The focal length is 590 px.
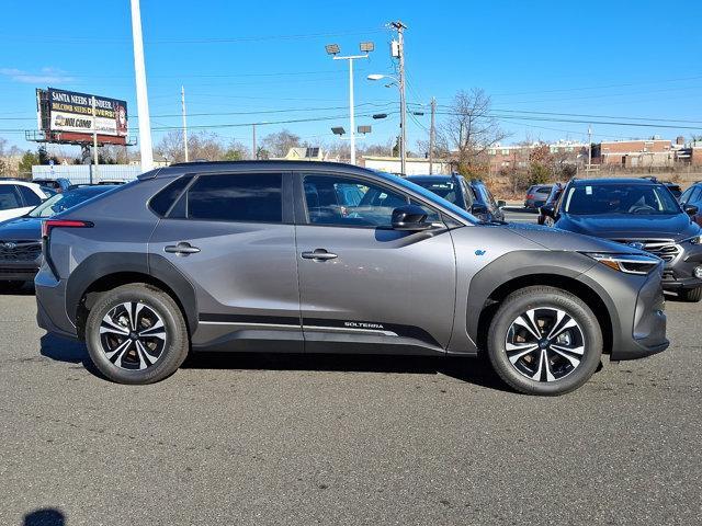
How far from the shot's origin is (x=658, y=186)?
911cm

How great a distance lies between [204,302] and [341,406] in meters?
1.34

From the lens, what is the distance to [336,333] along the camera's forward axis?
4.56m

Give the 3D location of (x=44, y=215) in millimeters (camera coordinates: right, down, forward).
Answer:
(-5239, -815, 10109)

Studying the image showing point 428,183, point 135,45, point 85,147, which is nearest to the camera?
point 428,183

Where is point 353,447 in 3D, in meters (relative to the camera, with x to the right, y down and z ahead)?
(0.02, 1.15, 3.67)

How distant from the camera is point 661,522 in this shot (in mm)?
2836

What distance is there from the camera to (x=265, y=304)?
4.58 meters

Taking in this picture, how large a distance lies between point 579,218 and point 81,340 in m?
6.36

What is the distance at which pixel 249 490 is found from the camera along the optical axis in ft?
10.4

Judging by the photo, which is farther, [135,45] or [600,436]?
[135,45]

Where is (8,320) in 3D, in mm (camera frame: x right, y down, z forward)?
(-4235, 711, 7309)

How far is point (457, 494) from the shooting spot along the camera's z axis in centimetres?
312

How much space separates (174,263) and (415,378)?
2156 millimetres

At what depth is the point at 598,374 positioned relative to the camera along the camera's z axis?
5.01 m

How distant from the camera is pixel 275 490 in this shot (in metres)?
3.17

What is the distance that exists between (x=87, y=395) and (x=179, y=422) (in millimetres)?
1030

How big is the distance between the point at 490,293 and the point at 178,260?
2418mm

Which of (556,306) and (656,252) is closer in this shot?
(556,306)

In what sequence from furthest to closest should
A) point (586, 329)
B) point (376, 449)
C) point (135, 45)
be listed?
1. point (135, 45)
2. point (586, 329)
3. point (376, 449)

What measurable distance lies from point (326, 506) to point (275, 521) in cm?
27

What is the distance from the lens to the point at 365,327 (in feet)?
14.8
